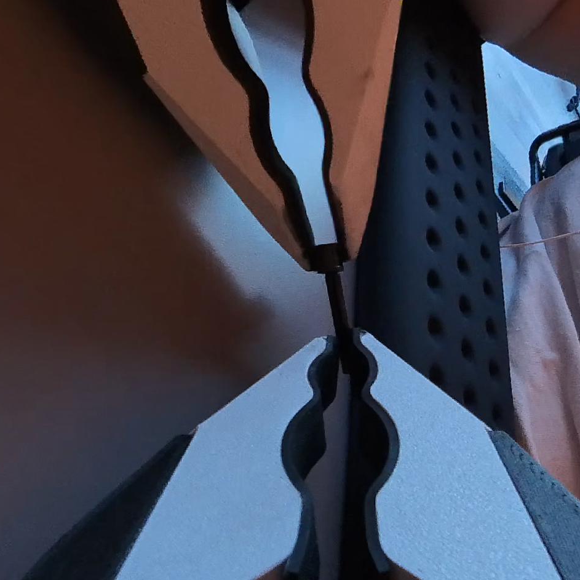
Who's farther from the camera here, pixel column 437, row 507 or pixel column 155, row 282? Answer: pixel column 155, row 282
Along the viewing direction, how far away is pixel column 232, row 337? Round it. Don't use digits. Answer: fifteen centimetres
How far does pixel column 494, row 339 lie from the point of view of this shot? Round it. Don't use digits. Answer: twenty-two centimetres
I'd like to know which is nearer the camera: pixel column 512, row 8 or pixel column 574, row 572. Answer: pixel column 574, row 572
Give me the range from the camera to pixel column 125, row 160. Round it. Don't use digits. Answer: fifteen centimetres
